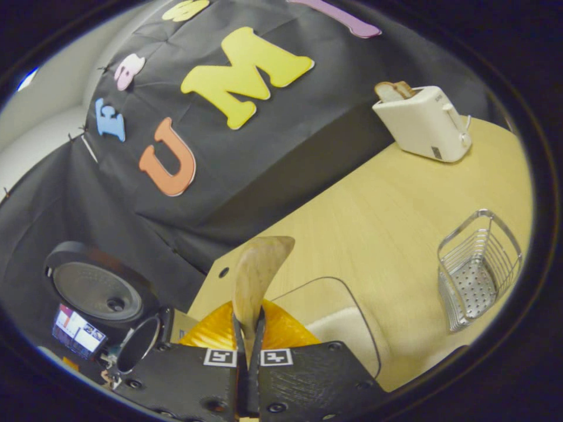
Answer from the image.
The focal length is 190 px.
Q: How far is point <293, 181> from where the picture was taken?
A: 64cm
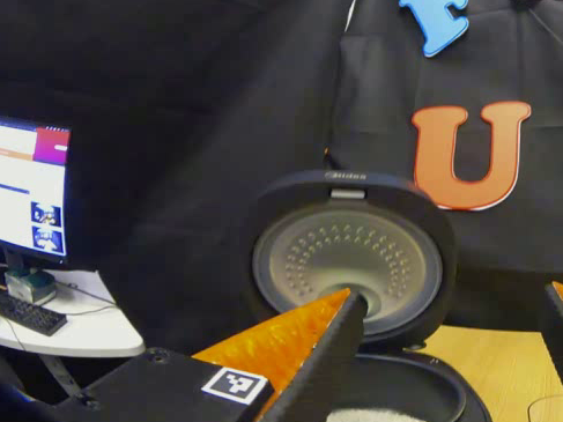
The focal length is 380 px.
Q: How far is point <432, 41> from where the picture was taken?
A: 84cm
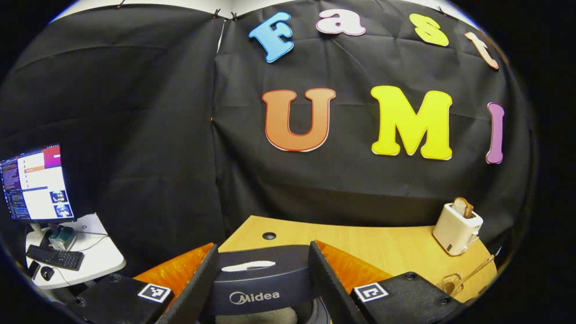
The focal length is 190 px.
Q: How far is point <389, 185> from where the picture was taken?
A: 61cm
